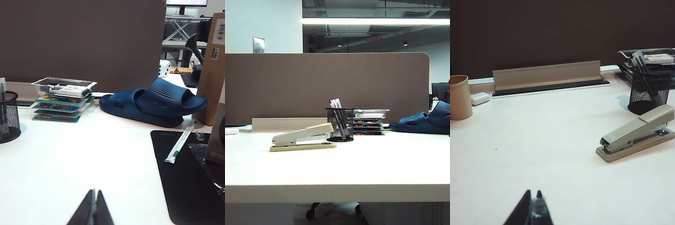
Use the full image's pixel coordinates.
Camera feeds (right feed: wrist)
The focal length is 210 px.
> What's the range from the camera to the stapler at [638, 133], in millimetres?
From the viewpoint of this photo, the stapler at [638, 133] is 369 millimetres away.
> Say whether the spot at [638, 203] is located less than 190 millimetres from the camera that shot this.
Nope
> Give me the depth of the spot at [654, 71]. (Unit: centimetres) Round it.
The spot at [654, 71] lies at roughly 49 centimetres from the camera.
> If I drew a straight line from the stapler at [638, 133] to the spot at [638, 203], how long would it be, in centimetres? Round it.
The distance from the stapler at [638, 133] to the spot at [638, 203] is 12 centimetres.
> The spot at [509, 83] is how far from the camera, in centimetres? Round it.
The z-distance from the camera to the spot at [509, 83] is 73 centimetres.
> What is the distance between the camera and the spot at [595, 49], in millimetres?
Relative to the camera, the spot at [595, 49] sits at a depth of 765 millimetres.
